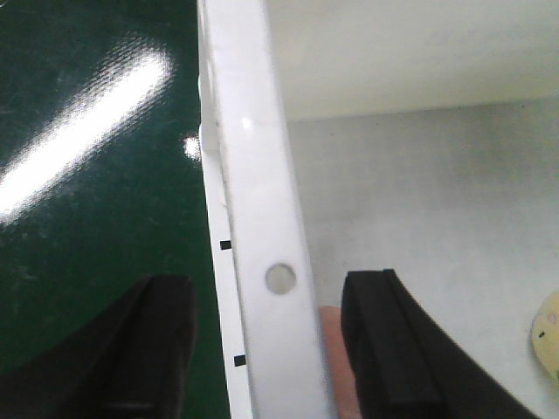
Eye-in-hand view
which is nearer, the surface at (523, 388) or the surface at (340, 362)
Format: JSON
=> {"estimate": "surface at (340, 362)"}
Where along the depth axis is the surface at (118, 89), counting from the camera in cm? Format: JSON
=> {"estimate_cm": 34.0}
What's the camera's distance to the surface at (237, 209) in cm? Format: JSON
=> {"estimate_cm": 9.5}
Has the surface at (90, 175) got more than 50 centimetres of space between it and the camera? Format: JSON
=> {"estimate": false}
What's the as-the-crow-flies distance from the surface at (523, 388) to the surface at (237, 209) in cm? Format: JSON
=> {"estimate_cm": 31.8}
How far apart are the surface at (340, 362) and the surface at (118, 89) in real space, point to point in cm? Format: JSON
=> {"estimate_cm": 25.6}
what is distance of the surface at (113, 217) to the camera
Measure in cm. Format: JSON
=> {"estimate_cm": 31.4}
